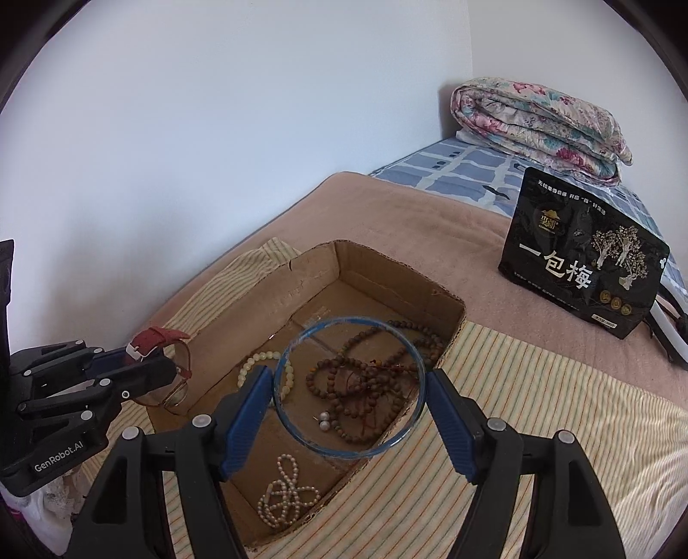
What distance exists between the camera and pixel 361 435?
0.199 metres

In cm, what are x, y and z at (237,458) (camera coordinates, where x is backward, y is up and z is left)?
(-6.9, -5.2, 3.5)

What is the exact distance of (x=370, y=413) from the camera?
8.31 inches

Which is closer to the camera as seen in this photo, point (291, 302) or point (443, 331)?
point (443, 331)

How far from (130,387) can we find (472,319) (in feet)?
1.016

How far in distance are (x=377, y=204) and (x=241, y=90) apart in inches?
12.51

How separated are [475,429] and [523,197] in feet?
0.970

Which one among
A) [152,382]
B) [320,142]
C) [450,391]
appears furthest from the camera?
[320,142]

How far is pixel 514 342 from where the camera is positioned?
242 mm

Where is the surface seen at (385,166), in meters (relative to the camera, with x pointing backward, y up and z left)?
(-0.681, 0.379, -0.112)

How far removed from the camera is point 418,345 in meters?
0.248

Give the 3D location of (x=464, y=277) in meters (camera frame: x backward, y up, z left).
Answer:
(-0.318, 0.028, -0.154)

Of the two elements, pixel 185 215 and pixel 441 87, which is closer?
pixel 185 215

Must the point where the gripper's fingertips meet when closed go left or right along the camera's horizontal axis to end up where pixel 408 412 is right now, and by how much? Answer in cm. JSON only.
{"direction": "right", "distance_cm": 3.9}

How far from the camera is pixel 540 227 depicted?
0.245m

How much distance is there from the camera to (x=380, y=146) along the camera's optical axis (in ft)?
2.063

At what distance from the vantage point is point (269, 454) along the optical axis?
19.2 cm

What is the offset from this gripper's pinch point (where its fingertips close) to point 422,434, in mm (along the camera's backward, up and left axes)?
(-68, -78, -64)

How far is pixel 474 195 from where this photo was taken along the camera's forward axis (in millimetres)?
489

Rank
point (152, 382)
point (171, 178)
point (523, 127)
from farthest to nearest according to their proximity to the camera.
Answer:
point (523, 127), point (171, 178), point (152, 382)

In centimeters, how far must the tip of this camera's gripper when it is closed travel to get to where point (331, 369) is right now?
11.5

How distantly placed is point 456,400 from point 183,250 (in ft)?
1.385

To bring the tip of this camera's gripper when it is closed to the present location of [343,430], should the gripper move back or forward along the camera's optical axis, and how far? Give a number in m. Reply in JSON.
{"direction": "forward", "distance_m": 0.074}

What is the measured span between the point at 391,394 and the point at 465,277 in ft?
0.618

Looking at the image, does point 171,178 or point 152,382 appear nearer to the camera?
point 152,382

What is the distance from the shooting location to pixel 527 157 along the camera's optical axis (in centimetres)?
70.2

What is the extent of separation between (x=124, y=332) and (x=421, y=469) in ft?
1.468
